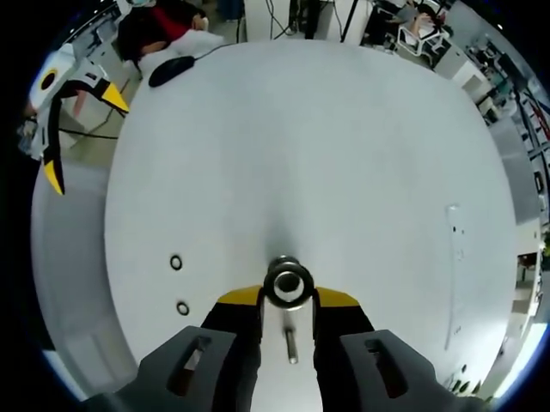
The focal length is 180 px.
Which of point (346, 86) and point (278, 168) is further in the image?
point (346, 86)

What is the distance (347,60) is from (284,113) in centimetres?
23.5

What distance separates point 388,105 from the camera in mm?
249

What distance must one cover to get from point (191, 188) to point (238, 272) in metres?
0.118

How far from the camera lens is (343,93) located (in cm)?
24.8

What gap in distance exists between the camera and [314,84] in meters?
0.250

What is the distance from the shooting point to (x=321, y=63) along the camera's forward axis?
0.266m

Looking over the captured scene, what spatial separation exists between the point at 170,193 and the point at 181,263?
91 mm

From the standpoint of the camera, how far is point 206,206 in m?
0.205

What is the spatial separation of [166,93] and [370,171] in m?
0.384

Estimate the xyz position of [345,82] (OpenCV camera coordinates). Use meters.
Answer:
(0.116, -0.229, 0.255)

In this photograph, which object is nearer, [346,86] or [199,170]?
[199,170]

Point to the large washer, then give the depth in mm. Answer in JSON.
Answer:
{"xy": [288, 281], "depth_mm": 118}

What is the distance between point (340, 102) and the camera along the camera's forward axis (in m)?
0.243

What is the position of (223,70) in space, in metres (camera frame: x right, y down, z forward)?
(-0.108, -0.262, 0.256)

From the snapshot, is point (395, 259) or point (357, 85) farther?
point (357, 85)

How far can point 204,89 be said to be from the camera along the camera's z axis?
0.245 metres

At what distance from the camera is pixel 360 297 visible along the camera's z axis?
0.611 ft
